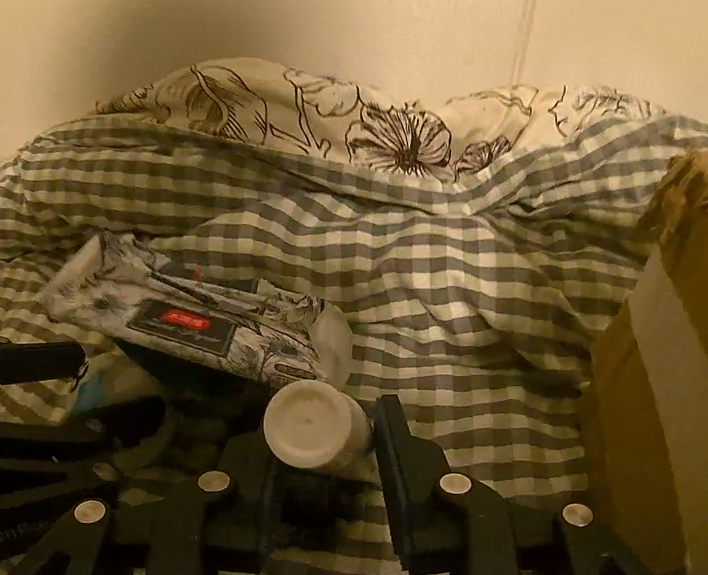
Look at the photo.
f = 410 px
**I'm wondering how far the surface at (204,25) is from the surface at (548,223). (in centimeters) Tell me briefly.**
Straight-line distance, the surface at (548,223) to the surface at (204,25): 24.7 cm.

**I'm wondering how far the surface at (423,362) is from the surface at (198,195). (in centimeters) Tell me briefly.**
Straight-line distance, the surface at (198,195) to the surface at (423,362): 16.0 cm.

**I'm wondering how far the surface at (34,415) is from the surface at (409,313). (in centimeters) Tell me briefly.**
Straight-line distance, the surface at (409,313) to the surface at (34,415): 20.1 cm.

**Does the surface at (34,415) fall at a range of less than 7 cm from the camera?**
nope

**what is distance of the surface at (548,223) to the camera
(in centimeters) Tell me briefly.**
From the lens, the surface at (548,223) is about 21.0 cm away.

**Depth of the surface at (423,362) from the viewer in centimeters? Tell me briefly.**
From the lens, the surface at (423,362) is about 19.7 cm away.

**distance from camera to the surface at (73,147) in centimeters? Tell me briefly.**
The surface at (73,147) is at a depth of 23.4 cm.

